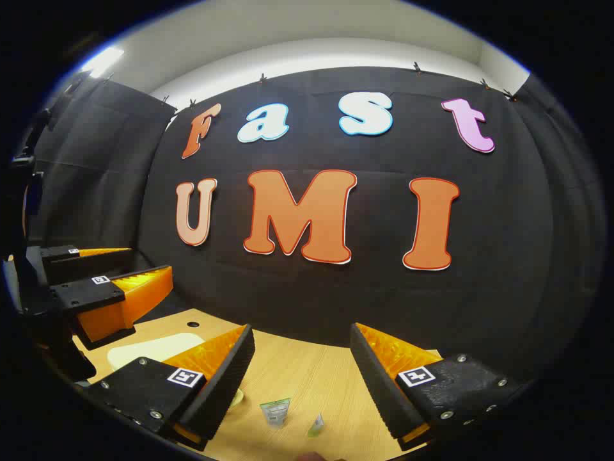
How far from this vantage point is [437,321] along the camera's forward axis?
0.499 meters

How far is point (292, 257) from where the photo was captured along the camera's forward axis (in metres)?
0.621

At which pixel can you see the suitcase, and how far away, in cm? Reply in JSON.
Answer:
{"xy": [155, 348], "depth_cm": 38.2}

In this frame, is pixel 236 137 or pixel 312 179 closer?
pixel 312 179

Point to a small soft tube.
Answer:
[276,410]

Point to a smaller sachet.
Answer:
[315,424]

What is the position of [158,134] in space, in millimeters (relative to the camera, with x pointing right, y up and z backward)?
(-767, 614, -804)

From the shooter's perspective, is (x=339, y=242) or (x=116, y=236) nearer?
(x=339, y=242)

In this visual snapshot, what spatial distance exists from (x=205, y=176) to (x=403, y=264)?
765 mm

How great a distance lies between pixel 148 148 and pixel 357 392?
4.640 feet

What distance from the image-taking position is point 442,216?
48.4 cm

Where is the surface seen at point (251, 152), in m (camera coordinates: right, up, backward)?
(-0.183, 0.310, -0.663)

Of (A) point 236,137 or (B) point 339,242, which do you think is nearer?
(B) point 339,242

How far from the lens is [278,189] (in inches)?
24.64

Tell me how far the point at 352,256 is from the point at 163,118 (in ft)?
3.985

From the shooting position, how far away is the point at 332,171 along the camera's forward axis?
571 millimetres

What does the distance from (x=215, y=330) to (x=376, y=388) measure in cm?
81.2

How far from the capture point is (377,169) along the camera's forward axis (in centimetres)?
53.4

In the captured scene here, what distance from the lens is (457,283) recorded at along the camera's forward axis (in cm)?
47.5

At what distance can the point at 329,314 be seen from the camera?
23.56 inches
